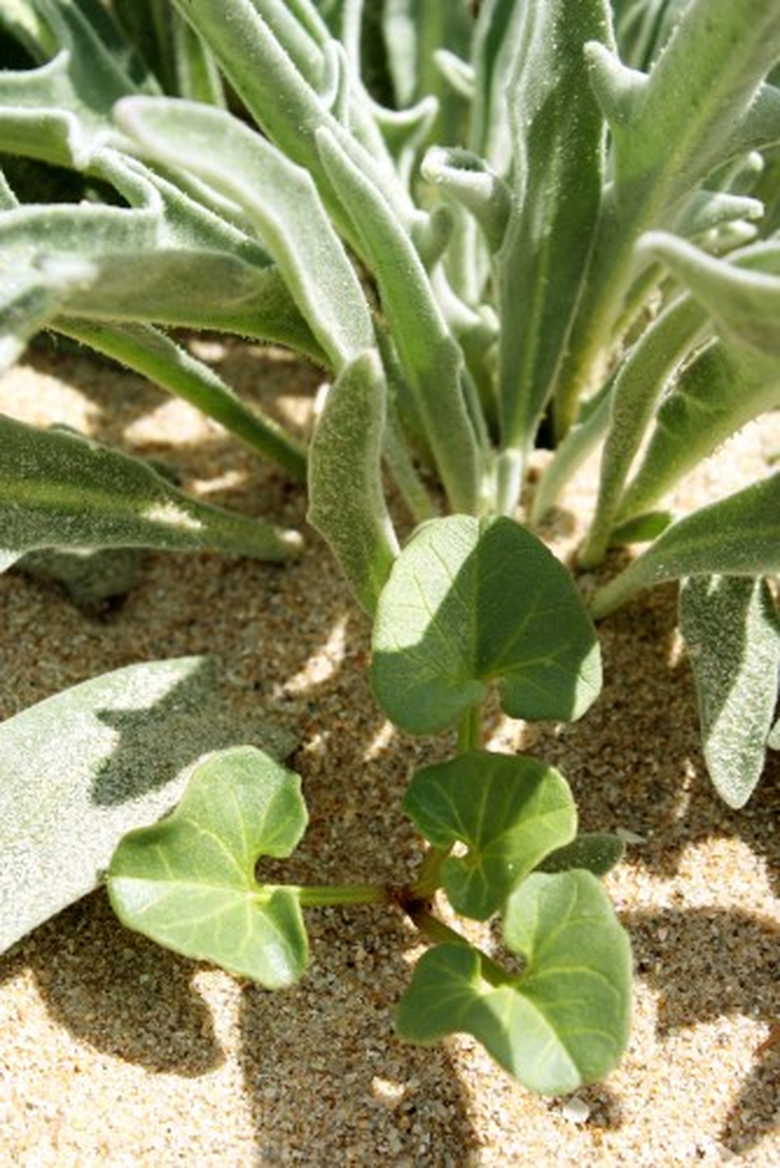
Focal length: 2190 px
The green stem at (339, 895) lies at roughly 0.337 m from the camera.
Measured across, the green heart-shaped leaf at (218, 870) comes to 0.031 m.
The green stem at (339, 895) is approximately 0.003 m in width.
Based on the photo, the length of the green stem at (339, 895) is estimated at 0.019 m.
